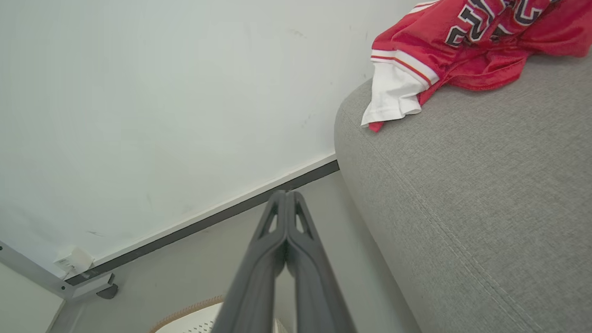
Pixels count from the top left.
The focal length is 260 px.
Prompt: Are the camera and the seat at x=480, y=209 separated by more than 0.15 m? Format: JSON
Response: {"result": true}

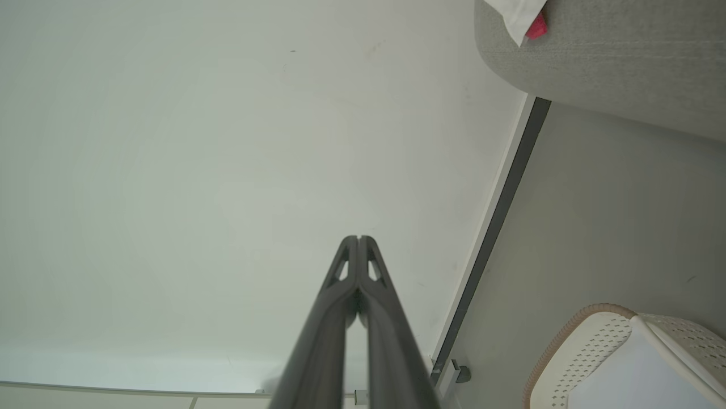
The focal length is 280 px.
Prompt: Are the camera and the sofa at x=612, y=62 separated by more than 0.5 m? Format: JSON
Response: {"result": false}

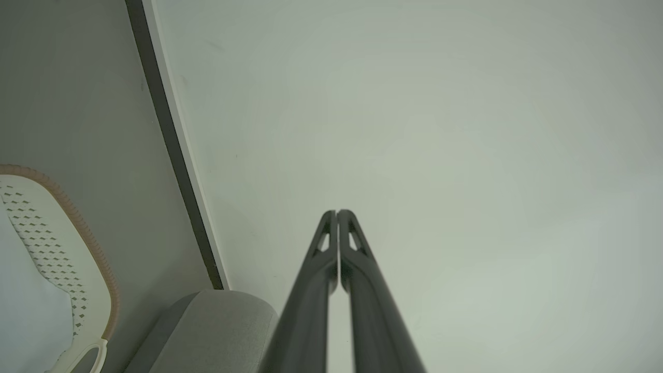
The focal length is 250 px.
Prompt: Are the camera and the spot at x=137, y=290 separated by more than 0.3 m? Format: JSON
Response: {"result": true}

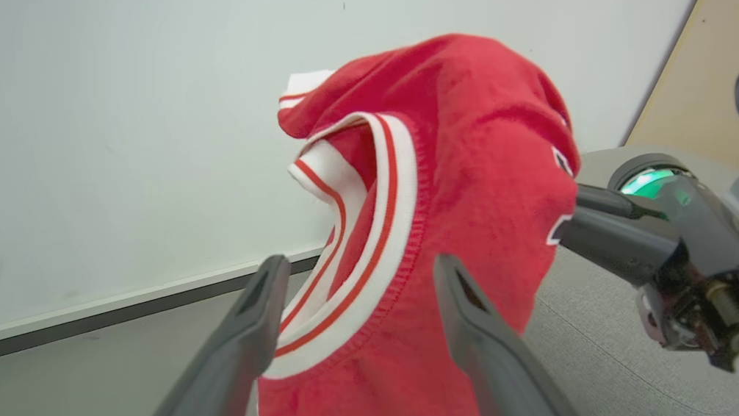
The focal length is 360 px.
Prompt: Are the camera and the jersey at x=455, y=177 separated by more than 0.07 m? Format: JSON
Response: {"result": true}

